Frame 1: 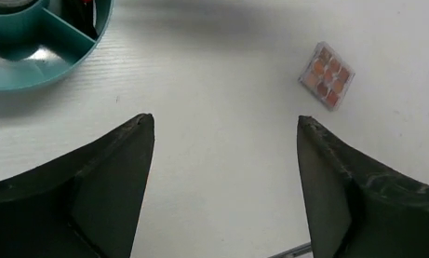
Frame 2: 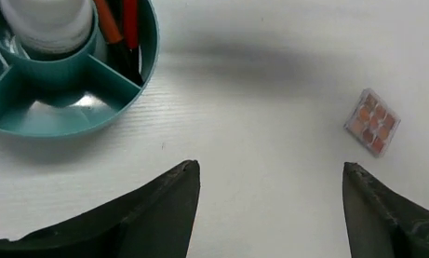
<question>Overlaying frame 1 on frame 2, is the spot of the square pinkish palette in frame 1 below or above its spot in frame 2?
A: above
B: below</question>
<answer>A</answer>
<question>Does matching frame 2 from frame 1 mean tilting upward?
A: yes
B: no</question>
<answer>A</answer>
